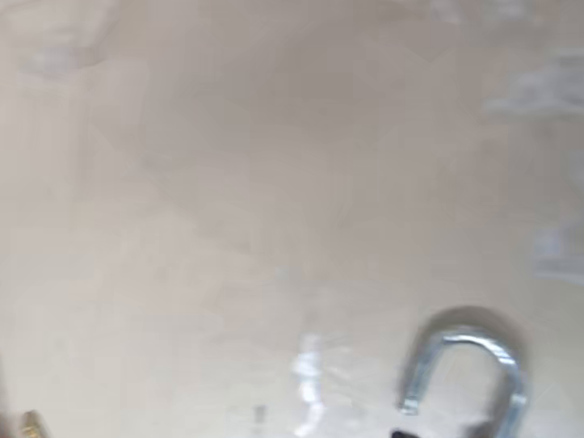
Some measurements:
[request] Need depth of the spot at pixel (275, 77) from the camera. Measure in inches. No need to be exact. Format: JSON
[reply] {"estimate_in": 7}
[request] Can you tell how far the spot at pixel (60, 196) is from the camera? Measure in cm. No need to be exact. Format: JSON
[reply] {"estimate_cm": 19}
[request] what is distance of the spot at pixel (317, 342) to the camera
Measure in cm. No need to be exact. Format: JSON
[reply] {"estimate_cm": 17}
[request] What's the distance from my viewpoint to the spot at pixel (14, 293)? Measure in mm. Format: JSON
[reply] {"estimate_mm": 197}
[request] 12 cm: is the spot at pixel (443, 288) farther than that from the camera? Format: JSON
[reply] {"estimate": true}
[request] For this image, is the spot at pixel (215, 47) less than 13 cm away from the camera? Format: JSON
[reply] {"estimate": false}
